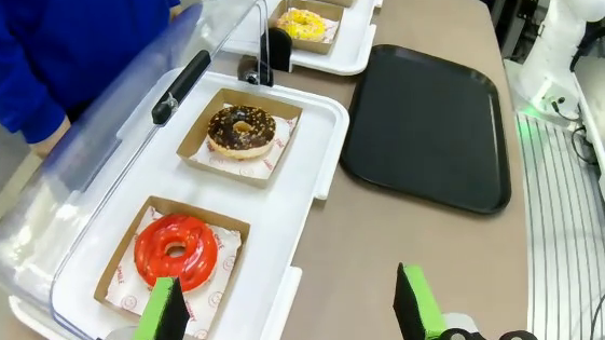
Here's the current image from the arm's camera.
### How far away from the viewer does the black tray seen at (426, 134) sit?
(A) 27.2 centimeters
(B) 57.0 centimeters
B

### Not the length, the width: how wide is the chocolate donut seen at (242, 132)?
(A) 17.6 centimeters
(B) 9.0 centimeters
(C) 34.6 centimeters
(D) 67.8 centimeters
B

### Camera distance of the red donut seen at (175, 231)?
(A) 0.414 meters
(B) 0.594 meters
A

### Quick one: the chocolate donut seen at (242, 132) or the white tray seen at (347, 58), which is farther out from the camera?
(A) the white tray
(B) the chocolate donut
A

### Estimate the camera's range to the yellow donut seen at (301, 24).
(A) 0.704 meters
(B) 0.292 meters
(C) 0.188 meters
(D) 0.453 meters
A

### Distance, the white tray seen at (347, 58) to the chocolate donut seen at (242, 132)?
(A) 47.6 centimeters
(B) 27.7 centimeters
B

